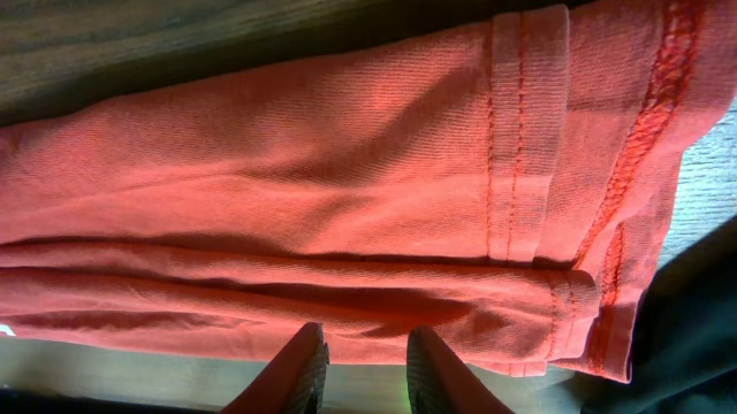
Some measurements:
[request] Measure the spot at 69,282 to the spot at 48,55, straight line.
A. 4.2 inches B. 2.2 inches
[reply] A
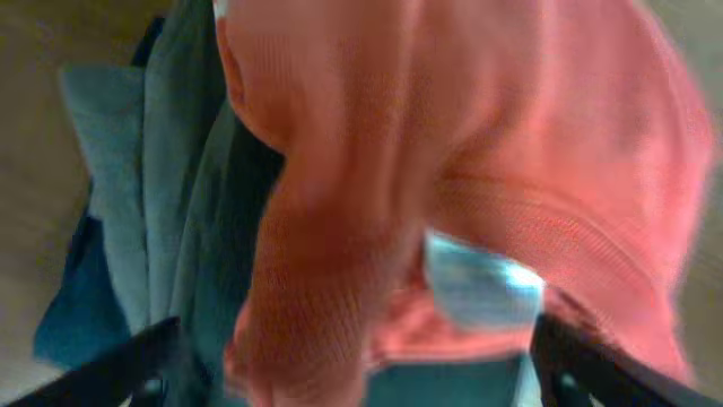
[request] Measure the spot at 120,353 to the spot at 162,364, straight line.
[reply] 0.5 inches
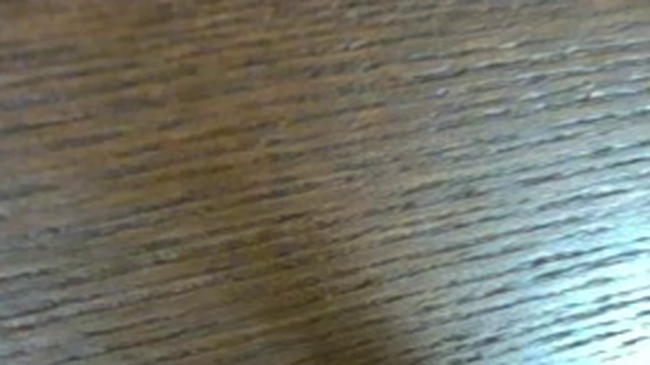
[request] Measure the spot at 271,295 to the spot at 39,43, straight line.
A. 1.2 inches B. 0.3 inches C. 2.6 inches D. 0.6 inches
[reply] A
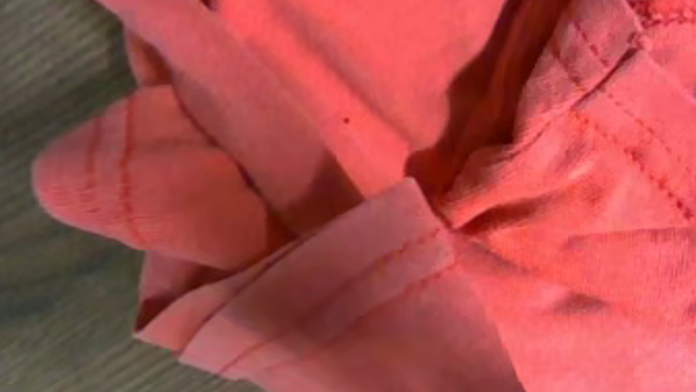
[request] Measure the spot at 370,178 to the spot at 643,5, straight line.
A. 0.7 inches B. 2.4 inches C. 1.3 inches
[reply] B
